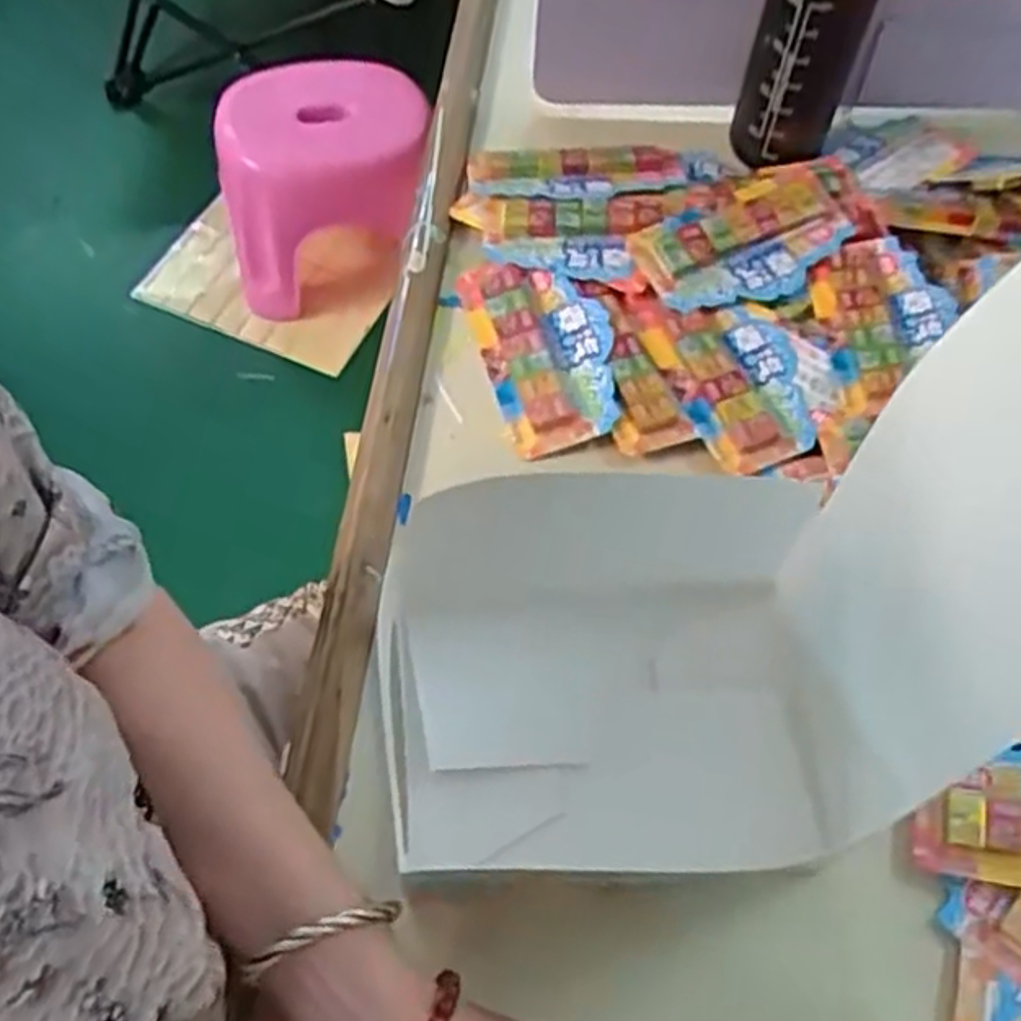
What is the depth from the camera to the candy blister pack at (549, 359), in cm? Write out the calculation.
Edge pixels: (496, 260), (567, 452)
True span across the line of sight ≈ 12.6 cm
Apparent span = √((567 − 496)² + (452 − 260)²) = 205 px
Focal length ≈ 970 px
Distance = focal length × true span / apparent span = 970 × 12.6 / 205 = 59.6 cm
